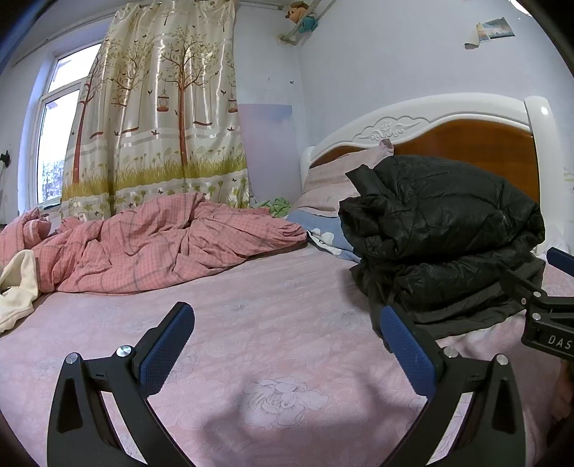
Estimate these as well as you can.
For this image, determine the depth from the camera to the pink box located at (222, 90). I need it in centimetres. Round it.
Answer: No pink box visible
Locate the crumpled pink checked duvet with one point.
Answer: (151, 244)
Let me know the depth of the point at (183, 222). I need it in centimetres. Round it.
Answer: Roughly 71 cm
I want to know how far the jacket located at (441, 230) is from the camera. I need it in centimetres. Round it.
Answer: Roughly 17 cm
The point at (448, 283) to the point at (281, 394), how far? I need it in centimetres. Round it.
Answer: Roughly 20 cm
